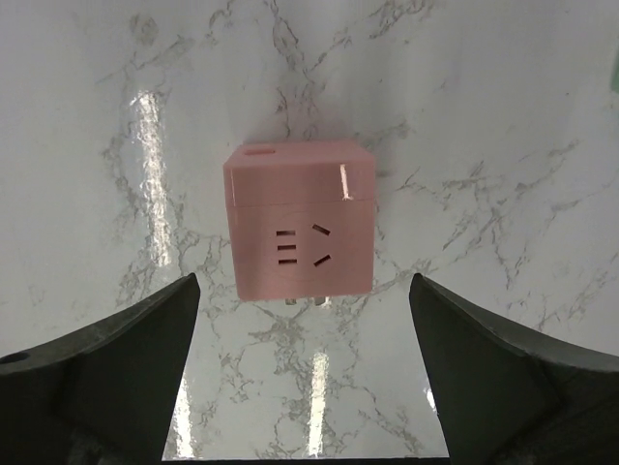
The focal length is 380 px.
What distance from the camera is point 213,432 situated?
267mm

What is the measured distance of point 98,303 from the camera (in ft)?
0.739

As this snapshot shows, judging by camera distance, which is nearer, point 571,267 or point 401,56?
point 401,56

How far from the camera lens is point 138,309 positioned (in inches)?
4.27

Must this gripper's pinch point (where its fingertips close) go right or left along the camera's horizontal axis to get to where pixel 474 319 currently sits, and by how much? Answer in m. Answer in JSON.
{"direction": "right", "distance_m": 0.046}

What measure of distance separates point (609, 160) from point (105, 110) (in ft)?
0.888

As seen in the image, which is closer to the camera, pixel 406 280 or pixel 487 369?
pixel 487 369

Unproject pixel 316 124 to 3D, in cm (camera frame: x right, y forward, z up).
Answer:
(0.5, 19.4, 5.6)

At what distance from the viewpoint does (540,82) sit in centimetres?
19.2

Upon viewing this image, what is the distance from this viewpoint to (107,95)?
18.4cm

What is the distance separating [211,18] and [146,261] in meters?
0.132

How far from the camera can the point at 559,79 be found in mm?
192

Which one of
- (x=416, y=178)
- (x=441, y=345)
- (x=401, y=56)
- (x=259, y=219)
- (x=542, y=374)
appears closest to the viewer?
(x=542, y=374)

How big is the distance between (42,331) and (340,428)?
0.683ft

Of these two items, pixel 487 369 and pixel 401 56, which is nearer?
pixel 487 369

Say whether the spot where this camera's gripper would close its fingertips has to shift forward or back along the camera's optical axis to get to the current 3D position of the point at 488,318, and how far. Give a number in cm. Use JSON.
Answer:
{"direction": "back", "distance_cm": 4.8}

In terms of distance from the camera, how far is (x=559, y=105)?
0.196 meters

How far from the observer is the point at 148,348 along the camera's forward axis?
105 millimetres

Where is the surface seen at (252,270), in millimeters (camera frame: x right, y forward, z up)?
(-23, 156, -15)

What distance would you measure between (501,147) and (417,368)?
150 millimetres

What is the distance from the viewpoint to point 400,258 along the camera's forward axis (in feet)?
0.736

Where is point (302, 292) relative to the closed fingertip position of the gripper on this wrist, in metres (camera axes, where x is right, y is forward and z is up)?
(0.000, 0.011, -0.004)

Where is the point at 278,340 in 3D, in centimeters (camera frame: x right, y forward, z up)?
(-1.9, 24.1, -6.8)

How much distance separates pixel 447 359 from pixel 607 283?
19.7 centimetres

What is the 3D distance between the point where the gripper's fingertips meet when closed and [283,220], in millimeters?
27

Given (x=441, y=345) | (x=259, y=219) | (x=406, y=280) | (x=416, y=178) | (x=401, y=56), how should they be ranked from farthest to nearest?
(x=406, y=280) > (x=416, y=178) > (x=401, y=56) > (x=259, y=219) > (x=441, y=345)

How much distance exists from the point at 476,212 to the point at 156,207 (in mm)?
180
